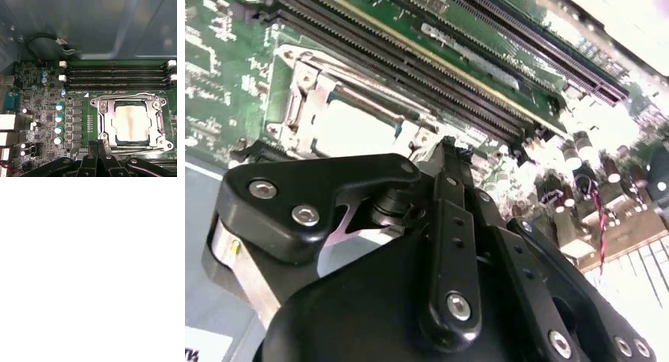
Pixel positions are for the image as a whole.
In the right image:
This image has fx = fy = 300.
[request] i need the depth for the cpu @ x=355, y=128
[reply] 0.168 m
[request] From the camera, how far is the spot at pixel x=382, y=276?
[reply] 0.070 m
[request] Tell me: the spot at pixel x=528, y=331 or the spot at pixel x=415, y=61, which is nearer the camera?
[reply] The spot at pixel x=528, y=331
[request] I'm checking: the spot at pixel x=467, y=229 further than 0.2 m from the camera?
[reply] Nope
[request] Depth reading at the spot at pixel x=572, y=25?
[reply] 0.124 m
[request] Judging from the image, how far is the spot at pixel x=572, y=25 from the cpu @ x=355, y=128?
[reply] 0.116 m
